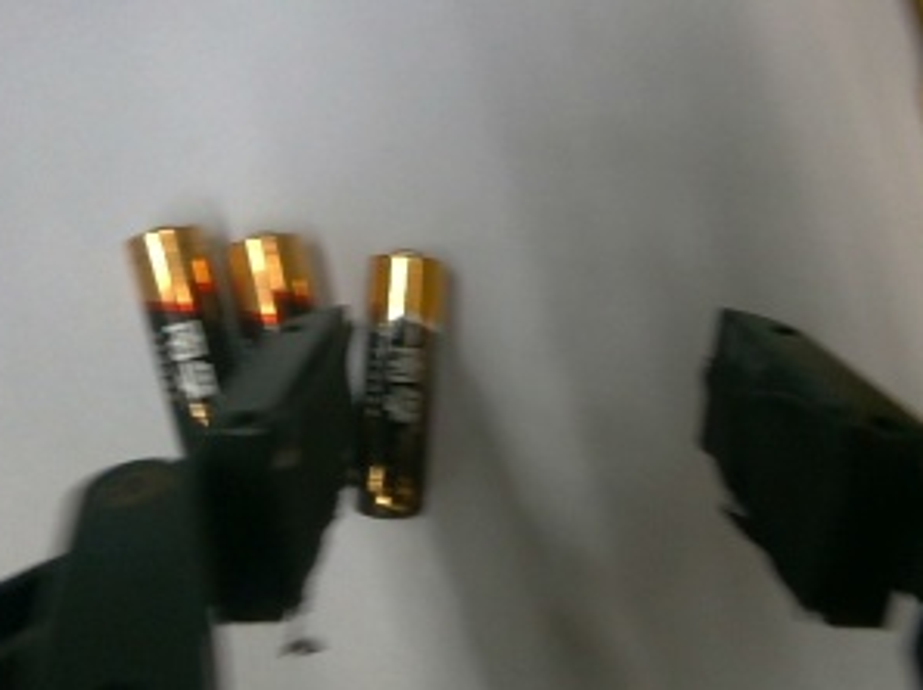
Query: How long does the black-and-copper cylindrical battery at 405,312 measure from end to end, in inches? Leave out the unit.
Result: 2.0
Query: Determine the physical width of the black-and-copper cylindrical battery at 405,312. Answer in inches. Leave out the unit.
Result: 0.5
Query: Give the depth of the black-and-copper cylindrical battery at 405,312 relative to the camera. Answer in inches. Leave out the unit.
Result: 5.0
